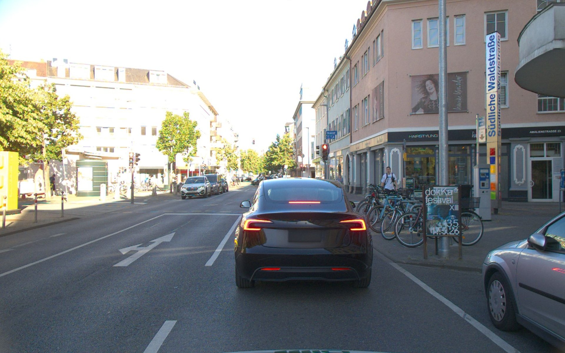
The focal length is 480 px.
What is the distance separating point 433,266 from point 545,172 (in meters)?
22.6

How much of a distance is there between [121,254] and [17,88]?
15331 mm

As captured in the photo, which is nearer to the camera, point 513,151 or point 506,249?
point 506,249

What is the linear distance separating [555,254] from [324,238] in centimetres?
250

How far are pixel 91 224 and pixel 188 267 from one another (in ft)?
32.2

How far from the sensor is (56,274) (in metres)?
7.48

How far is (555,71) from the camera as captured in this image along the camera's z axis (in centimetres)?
1091

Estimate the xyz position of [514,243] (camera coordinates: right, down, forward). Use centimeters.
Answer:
(233, 68, 485)

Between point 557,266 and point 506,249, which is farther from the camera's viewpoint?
point 506,249

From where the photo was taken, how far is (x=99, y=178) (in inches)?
1442

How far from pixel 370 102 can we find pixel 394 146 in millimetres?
5806

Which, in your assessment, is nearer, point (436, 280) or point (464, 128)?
point (436, 280)

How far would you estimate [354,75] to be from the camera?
38768mm

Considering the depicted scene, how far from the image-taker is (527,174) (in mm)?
25142

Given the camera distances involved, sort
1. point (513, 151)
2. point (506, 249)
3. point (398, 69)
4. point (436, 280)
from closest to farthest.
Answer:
point (506, 249) → point (436, 280) → point (513, 151) → point (398, 69)

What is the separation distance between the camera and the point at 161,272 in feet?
24.6

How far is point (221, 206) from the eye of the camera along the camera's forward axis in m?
23.3

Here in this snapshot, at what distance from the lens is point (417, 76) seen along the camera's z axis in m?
26.8

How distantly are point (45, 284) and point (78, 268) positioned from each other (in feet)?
3.69

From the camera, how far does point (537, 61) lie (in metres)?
9.96

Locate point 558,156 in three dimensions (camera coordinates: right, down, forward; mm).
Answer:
(14139, -854, 24738)

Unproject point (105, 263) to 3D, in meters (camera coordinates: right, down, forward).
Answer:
(-3.21, 1.51, 8.39)

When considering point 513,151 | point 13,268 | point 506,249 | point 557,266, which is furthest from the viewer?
point 513,151
